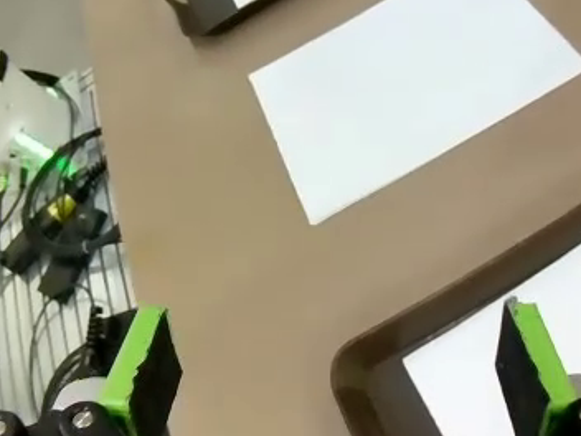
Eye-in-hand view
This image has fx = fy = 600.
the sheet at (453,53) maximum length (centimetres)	29.2
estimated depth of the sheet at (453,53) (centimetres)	57.4
